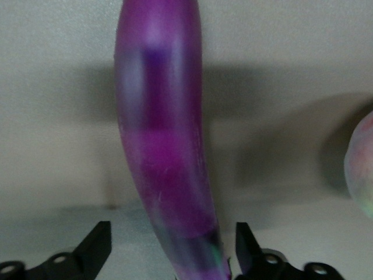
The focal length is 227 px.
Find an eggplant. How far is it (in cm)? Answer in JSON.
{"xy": [166, 146], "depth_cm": 10.2}
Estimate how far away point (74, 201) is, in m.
0.144
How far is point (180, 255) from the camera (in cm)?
13.2
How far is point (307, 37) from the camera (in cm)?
12.1
